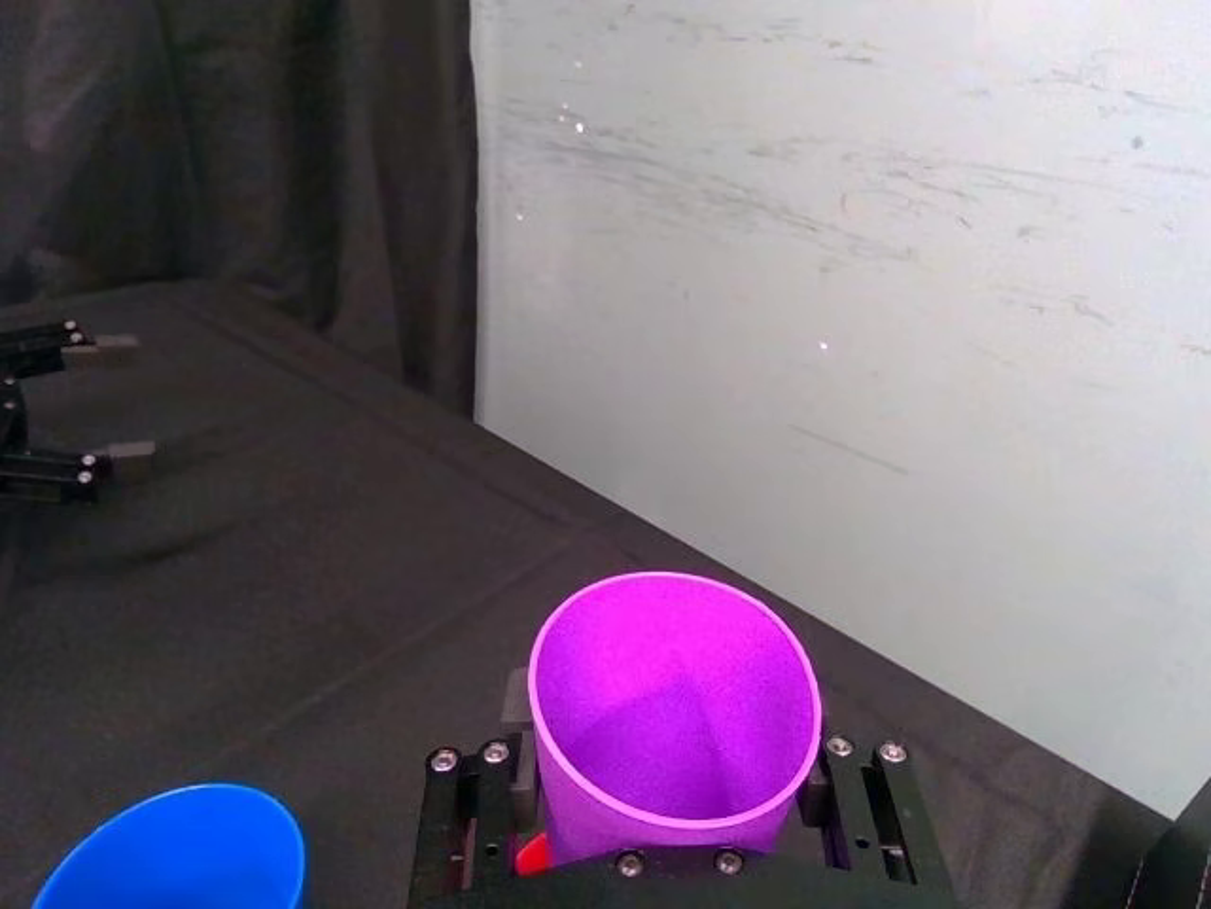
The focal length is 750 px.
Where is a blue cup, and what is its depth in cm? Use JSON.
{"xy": [216, 843], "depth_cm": 22.6}
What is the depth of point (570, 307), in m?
0.877
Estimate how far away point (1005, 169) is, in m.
0.546
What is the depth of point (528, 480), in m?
0.525
